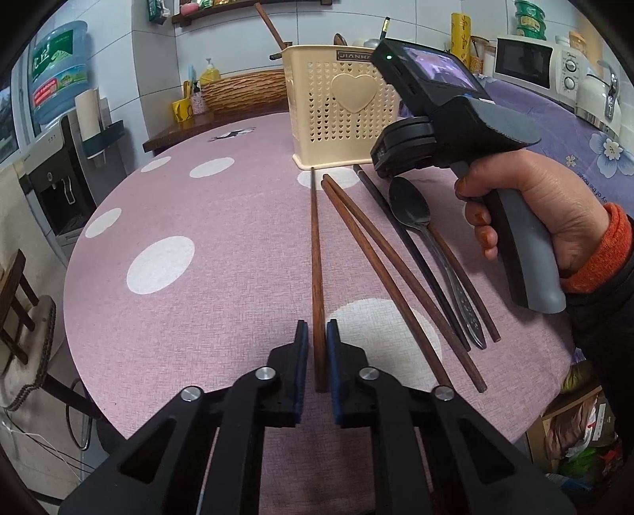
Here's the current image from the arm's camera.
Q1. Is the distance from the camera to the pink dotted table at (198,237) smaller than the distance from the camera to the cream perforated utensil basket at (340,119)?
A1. Yes

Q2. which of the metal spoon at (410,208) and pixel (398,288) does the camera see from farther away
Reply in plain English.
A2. Of the pair the metal spoon at (410,208) and pixel (398,288), the one farther out is the metal spoon at (410,208).

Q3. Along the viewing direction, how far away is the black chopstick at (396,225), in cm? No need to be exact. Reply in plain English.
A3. In camera coordinates, the black chopstick at (396,225) has a depth of 19 centimetres.

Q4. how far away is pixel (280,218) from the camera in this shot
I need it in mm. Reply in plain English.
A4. In camera coordinates, pixel (280,218) has a depth of 210 millimetres.

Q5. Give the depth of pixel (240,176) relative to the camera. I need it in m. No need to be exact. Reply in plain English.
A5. Seen from the camera, pixel (240,176) lies at a depth of 0.28 metres.

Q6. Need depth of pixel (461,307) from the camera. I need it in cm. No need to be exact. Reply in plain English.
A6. Seen from the camera, pixel (461,307) lies at a depth of 13 centimetres.

